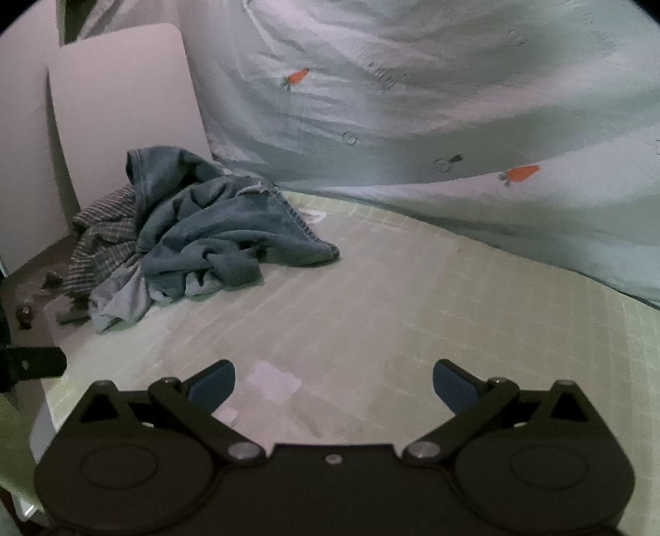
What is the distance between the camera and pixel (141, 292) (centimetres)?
41.1 centimetres

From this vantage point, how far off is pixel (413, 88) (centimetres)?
42.5 centimetres

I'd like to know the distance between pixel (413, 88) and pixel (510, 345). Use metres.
0.421 metres

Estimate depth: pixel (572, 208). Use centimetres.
37.8 centimetres

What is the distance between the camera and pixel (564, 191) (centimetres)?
37.3 centimetres

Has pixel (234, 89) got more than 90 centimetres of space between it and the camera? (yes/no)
no

